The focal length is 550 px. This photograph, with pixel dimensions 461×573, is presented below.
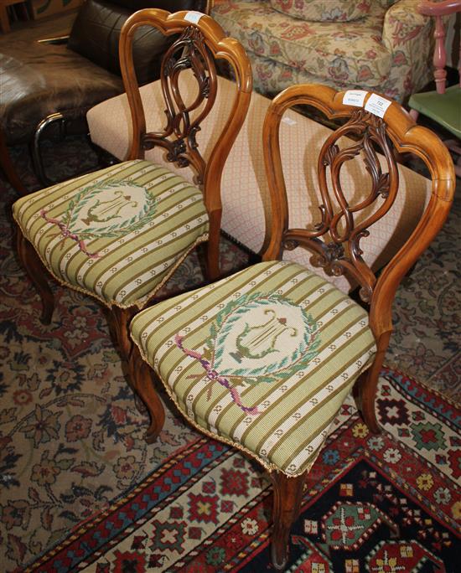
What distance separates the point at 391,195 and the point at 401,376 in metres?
0.74

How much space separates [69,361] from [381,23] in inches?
79.2

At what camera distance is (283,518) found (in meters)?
1.11

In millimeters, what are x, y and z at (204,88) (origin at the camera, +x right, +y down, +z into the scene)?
(-65, -485, 1354)

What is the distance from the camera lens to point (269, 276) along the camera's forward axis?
1265mm

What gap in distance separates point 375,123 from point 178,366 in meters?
0.60

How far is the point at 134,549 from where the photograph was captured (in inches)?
50.6

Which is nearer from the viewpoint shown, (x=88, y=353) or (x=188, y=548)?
(x=188, y=548)

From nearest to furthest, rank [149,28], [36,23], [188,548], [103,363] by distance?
[188,548] → [103,363] → [149,28] → [36,23]

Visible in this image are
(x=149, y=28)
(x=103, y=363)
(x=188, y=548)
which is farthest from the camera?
(x=149, y=28)

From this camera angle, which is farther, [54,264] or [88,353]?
[88,353]

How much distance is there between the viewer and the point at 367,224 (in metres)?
1.10

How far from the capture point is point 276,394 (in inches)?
41.3

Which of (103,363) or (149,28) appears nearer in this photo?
(103,363)

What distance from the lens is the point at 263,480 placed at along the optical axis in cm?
139

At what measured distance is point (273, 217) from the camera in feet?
4.20

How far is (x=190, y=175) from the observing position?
1.71 m

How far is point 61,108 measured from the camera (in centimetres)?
206

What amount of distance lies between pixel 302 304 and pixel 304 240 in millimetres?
154

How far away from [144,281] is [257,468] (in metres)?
0.55

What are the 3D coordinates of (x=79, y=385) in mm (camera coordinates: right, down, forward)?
(-436, 287, 1597)

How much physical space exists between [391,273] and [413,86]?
1642mm

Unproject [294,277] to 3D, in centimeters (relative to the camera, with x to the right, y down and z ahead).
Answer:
(15, -2, 126)
